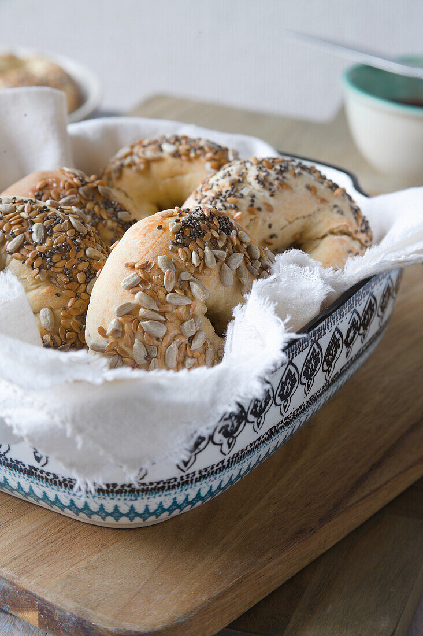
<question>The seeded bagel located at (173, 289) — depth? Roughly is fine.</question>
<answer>19 inches</answer>
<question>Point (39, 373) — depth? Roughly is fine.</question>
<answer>17 inches</answer>
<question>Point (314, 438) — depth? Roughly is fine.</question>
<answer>22 inches</answer>
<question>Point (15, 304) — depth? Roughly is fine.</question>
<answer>18 inches</answer>
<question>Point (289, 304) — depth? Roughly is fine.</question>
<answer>19 inches</answer>
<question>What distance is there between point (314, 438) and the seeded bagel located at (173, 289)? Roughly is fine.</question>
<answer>6 inches</answer>
